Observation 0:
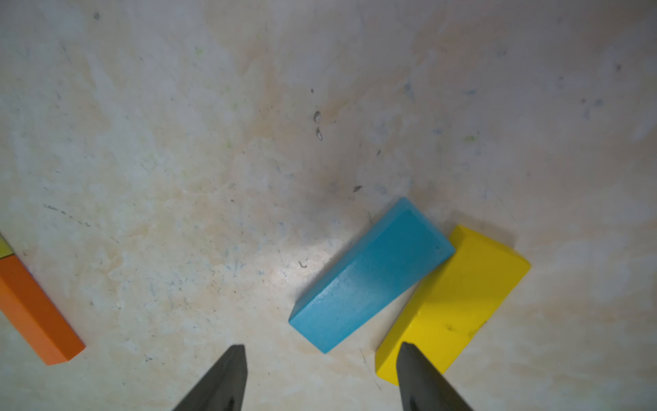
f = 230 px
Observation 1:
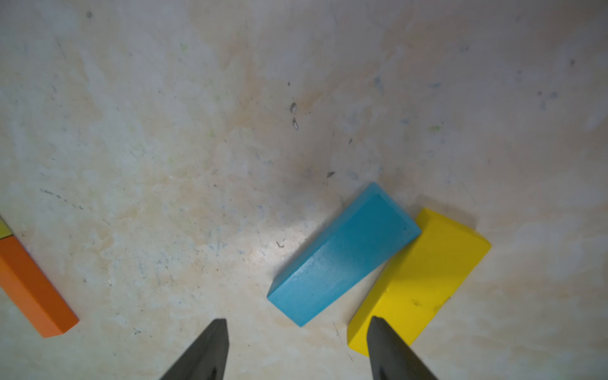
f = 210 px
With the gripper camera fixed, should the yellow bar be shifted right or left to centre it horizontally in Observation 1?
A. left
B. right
A.
